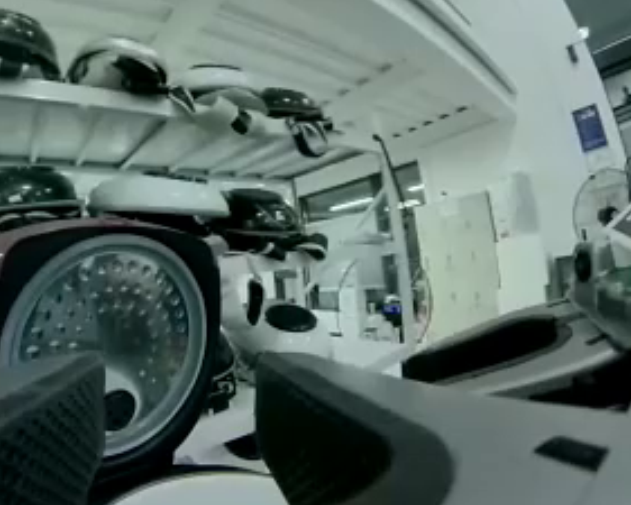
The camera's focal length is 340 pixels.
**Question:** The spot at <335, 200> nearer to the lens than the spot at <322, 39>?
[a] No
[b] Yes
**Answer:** a

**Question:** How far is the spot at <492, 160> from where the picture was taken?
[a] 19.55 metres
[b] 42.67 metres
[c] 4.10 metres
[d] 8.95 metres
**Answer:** c

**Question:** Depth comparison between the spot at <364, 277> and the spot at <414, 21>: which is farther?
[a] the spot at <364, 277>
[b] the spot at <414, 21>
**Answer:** a

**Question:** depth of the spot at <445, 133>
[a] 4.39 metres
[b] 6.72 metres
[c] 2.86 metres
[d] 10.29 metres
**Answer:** a

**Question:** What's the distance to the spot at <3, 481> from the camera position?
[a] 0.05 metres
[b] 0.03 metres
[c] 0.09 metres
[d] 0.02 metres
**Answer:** a

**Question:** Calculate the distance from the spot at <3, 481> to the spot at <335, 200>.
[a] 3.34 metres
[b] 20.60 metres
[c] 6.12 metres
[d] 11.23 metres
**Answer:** c

